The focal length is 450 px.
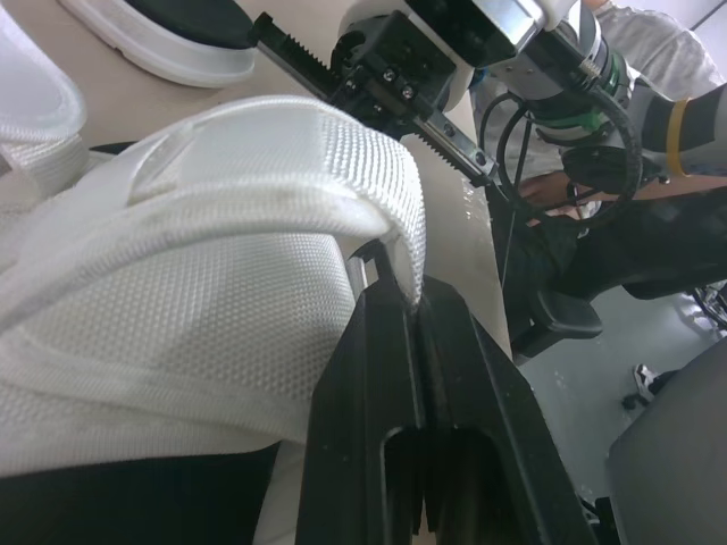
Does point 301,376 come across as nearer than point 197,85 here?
Yes

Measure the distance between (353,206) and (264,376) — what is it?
0.115 feet

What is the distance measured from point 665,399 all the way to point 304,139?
10.16 inches

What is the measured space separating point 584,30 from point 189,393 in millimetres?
248

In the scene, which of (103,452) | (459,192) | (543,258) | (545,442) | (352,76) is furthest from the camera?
(543,258)

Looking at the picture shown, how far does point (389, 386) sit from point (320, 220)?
2.5cm

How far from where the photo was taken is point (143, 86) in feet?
0.714

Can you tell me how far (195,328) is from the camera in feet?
0.260

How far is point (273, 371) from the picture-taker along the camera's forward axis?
0.081 meters

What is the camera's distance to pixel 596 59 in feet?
0.808

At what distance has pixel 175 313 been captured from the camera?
0.260 feet

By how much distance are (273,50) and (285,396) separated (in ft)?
0.561

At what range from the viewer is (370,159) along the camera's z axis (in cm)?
7.5

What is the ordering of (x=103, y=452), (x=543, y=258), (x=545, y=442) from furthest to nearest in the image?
(x=543, y=258) > (x=103, y=452) > (x=545, y=442)

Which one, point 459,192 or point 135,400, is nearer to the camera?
point 135,400

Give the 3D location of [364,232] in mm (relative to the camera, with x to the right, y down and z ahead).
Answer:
(0, -6, 71)

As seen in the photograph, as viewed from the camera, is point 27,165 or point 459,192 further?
point 459,192

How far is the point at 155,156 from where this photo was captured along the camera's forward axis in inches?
3.01

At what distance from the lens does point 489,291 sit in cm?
31.9

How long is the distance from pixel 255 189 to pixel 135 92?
0.193 meters

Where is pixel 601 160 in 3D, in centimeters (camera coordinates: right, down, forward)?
(16.1, -7.3, 30.5)

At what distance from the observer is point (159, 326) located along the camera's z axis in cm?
7.8

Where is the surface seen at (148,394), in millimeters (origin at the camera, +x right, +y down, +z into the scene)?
(-37, 22, 75)
